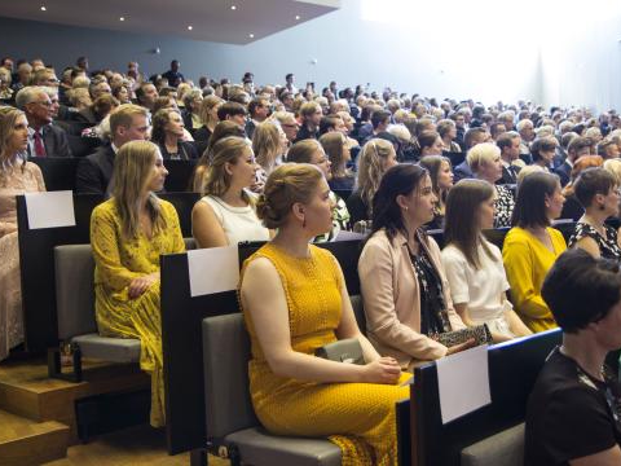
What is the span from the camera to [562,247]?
11.0 feet

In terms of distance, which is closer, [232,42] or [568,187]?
[568,187]

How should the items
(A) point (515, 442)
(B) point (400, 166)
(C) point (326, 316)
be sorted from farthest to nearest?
(B) point (400, 166) > (C) point (326, 316) > (A) point (515, 442)

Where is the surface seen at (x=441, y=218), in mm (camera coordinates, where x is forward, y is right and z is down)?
(4532, 818, -93)

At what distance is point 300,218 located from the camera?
2.18 meters

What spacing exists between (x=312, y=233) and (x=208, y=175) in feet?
3.49

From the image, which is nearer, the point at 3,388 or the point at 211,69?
the point at 3,388

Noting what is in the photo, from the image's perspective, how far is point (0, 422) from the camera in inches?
110

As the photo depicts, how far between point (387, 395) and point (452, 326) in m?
0.81

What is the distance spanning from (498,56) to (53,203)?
67.3 feet

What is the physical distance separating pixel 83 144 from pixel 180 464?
311 centimetres

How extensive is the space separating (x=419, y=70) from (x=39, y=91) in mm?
16943

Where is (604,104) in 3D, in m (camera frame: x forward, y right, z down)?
(20.13, 8.16, -3.57)

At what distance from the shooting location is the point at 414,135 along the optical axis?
723 cm

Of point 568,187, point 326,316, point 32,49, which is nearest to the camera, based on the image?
point 326,316

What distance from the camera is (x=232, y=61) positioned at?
17965 millimetres

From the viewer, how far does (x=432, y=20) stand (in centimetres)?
2058

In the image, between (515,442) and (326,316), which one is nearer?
(515,442)

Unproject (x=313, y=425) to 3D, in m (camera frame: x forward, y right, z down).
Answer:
(2.01, 0.01, 0.53)

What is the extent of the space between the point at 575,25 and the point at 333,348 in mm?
21192

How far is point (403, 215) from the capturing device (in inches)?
106

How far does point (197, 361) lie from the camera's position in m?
2.16

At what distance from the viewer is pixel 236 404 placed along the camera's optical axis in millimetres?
2126
